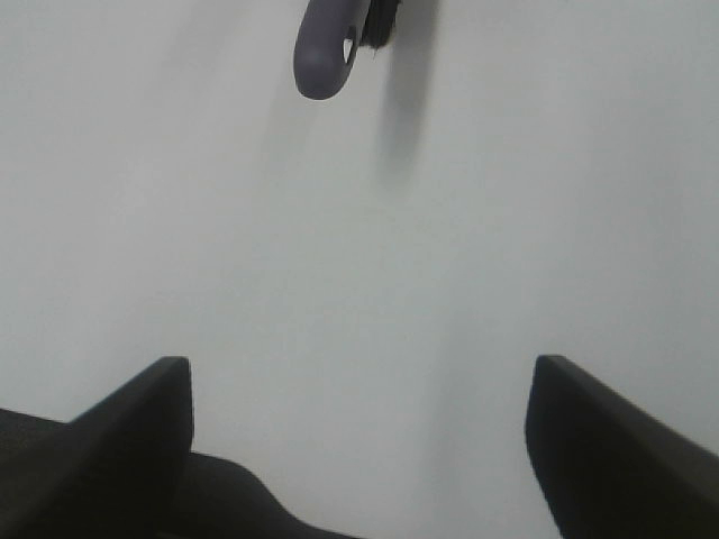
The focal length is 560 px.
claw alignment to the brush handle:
Left 0.4 inches, up 3.1 inches.
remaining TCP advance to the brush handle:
7.5 inches.
